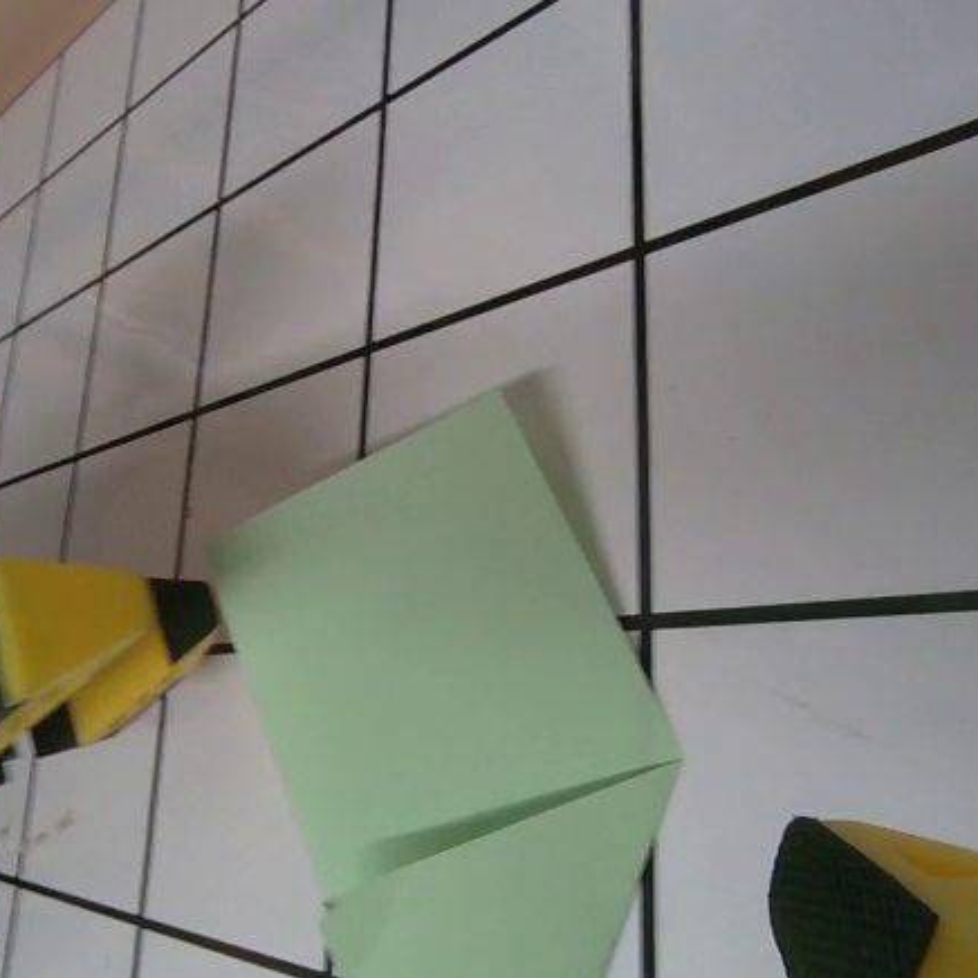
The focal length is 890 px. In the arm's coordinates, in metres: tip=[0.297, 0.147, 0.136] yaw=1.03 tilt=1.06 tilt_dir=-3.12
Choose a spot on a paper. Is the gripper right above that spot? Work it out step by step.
Paper: pixel (469, 734)
Going straight down, the gripper lands at: (810, 873)
Offset right in the picture ~ -0.071 m
Offset up in the picture ~ 0.034 m
Picture right, in the arm's axes = (cos(yaw), sin(yaw)) = (cos(1.03), sin(1.03)) = (0.515, 0.857)
Picture up, in the arm's axes = (-sin(yaw), cos(yaw)) = (-0.857, 0.515)
Move = offset right * picture right + offset up * picture up = -0.071 * (0.515, 0.857) + 0.034 * (-0.857, 0.515) = (-0.066, -0.043) m
New position = tip + move = (0.297, 0.147) + (-0.066, -0.043) = (0.231, 0.104) m
Length of the move = sqrt((-0.066)**2 + (-0.043)**2) = 0.079 m
Lined up (within 0.02 m)? 0.079 >= 0.02, so no
